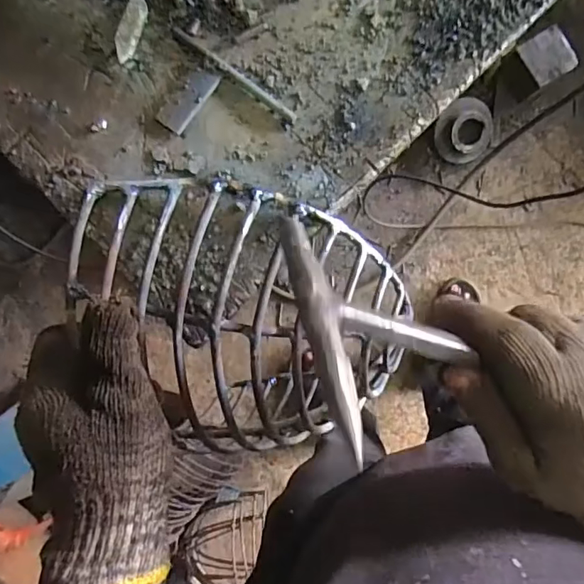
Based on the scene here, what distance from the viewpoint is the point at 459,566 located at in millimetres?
222

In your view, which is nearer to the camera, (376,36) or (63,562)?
(63,562)

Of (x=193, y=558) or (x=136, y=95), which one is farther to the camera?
(x=193, y=558)

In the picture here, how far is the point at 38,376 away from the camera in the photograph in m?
0.269

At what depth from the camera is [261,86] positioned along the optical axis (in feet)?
0.943

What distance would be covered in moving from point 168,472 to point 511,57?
44.74 inches

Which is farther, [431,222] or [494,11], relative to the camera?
[431,222]

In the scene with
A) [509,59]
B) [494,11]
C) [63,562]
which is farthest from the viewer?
[509,59]

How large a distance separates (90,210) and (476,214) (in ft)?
3.397

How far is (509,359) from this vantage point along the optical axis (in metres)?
0.219

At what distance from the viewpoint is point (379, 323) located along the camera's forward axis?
0.203 meters

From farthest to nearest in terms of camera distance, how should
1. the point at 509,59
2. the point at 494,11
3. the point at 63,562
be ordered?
the point at 509,59
the point at 494,11
the point at 63,562

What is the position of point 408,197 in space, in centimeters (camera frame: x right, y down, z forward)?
(26.9, -21.6, 116.7)

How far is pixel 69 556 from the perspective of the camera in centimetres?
24.9

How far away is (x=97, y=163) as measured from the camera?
288 mm

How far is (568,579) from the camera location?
0.692ft

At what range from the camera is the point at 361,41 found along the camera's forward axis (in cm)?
28.9

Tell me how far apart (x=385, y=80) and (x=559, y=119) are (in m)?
1.053

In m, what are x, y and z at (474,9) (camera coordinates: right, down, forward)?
(0.103, -0.158, 0.285)

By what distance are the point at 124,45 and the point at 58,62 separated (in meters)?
0.041

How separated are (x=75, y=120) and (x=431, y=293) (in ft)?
3.277

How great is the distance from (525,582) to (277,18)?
306 mm

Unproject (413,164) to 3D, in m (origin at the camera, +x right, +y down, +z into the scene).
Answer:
(0.277, -0.290, 1.154)
